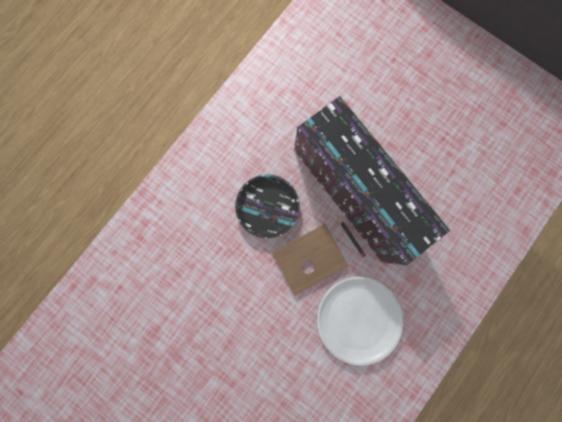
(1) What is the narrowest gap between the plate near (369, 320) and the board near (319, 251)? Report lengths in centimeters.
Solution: about 1.5 centimetres
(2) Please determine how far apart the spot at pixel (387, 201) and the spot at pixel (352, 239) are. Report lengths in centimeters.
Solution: about 12.6 centimetres
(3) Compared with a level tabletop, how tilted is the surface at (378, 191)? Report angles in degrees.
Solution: about 0 deg
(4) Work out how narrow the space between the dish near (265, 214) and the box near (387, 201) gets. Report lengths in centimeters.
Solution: about 4.6 centimetres
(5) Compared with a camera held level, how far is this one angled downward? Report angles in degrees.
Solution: about 83 deg
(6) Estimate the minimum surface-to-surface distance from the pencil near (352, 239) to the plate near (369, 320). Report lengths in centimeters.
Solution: about 3.4 centimetres
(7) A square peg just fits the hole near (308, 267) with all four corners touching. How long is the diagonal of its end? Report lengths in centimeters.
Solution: about 2.4 centimetres
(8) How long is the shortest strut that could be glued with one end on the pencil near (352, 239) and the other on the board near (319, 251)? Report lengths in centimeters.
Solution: about 2.4 centimetres
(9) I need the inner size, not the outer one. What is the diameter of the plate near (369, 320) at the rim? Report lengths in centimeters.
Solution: about 13.9 centimetres
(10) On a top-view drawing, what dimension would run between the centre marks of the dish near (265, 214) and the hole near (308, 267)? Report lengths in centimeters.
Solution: about 12.9 centimetres
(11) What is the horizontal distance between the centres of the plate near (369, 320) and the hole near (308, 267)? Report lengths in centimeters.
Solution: about 12.4 centimetres
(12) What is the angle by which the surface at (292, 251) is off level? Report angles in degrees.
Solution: about 0 deg
